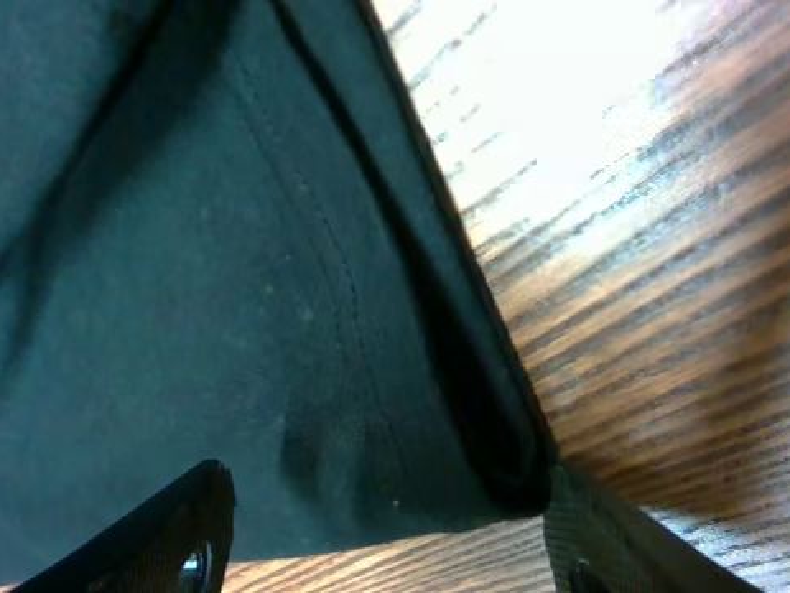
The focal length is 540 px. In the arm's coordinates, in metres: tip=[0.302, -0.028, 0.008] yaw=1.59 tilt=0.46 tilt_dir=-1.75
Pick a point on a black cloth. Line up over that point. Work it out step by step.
Black cloth: at (173, 282)
Spot straight below the gripper: (416, 448)
Offset right in the image ≈ -0.065 m
Offset up in the image ≈ 0.025 m
Image right, in the arm's axes = (cos(yaw), sin(yaw)) = (cos(1.59), sin(1.59)) = (-0.019, 1.000)
Image up, in the arm's axes = (-sin(yaw), cos(yaw)) = (-1.000, -0.019)
Move = offset right · image right + offset up · image up = -0.065 · (-0.019, 1.000) + 0.025 · (-1.000, -0.019) = (-0.024, -0.065) m
Goal = tip + move = (0.302, -0.028) + (-0.024, -0.065) = (0.278, -0.093) m
Distance to move = √((-0.024)² + (-0.065)²) = 0.069 m
Lined up already (within 0.02 m)? 0.069 ≥ 0.02, so no
